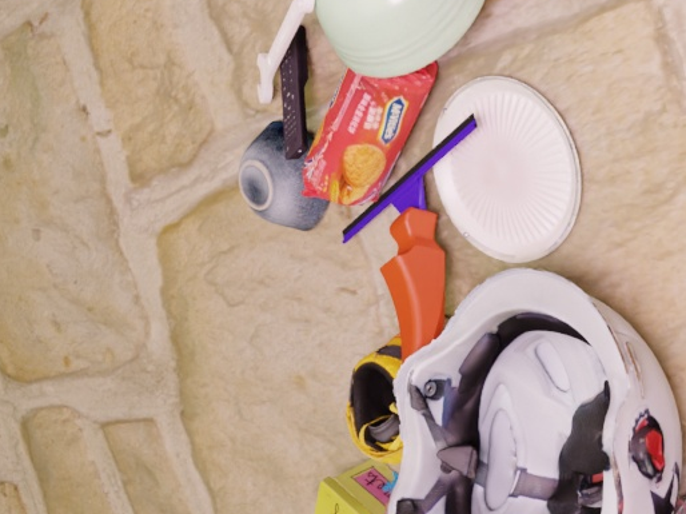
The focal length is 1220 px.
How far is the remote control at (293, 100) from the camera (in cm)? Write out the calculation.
Opposite edges: (297, 28), (296, 159)
Real span parallel to the image plane ≈ 12.0 cm
Span in the image = sqrt((297 - 296)^2 + (159 - 28)^2) = 131 px
Depth = focal length * real span / span in the image = 1220 * 12.0 / 131 = 111.8 cm
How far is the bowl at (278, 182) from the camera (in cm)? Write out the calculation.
Opposite edges: (257, 135), (312, 229)
Real span parallel to the image plane ≈ 10.6 cm
Span in the image = sqrt((312 - 257)^2 + (229 - 135)^2) = 109 px
Depth = focal length * real span / span in the image = 1220 * 10.6 / 109 = 118.6 cm
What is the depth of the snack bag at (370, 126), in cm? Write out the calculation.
Opposite edges: (417, 70), (351, 207)
Real span parallel to the image plane ≈ 13.2 cm
Span in the image = sqrt((417 - 351)^2 + (207 - 70)^2) = 152 px
Depth = focal length * real span / span in the image = 1220 * 13.2 / 152 = 105.9 cm
